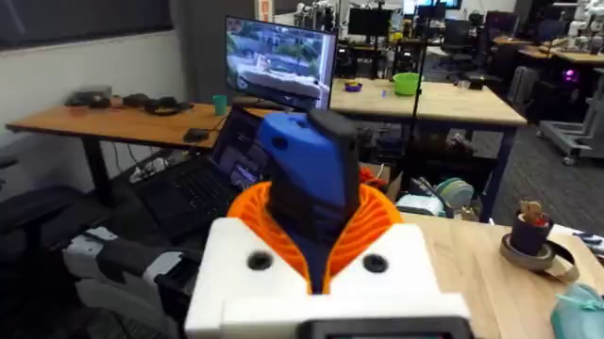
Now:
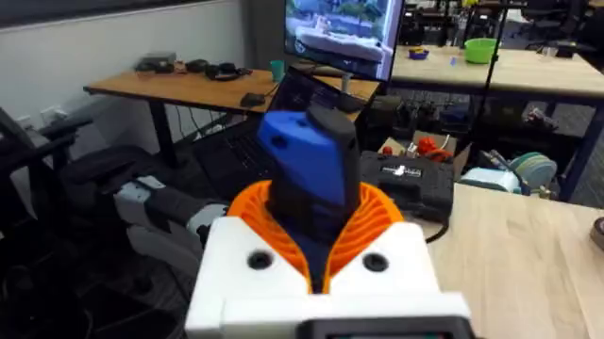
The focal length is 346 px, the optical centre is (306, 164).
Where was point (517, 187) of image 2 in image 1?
[442, 211]
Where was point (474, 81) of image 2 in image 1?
[403, 112]
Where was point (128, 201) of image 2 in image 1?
[79, 255]
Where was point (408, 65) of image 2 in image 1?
[344, 97]
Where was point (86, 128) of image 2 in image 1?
[9, 169]
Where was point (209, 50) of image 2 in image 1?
[147, 85]
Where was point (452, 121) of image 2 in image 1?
[387, 147]
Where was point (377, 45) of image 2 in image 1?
[315, 83]
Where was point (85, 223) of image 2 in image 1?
[9, 276]
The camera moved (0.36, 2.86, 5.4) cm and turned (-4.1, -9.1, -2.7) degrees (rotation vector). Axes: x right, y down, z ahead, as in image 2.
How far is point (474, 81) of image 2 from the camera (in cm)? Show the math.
Same point in image 1: (403, 112)
Lens distortion: small
With the camera's turn undone = (403, 112) rotated by (4.1, 9.1, 2.7) degrees = (471, 89)
Shift in y = 89 - 81 = 8 px, too small to triangulate
Estimated depth ≈ 180.8 cm
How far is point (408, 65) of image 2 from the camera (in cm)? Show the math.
Same point in image 1: (344, 97)
Lens distortion: small
With the camera's turn undone = (344, 97) rotated by (4.1, 9.1, 2.7) degrees = (406, 72)
Shift in y = 72 - 65 = 7 px, too small to triangulate
Estimated depth ≈ 207.9 cm
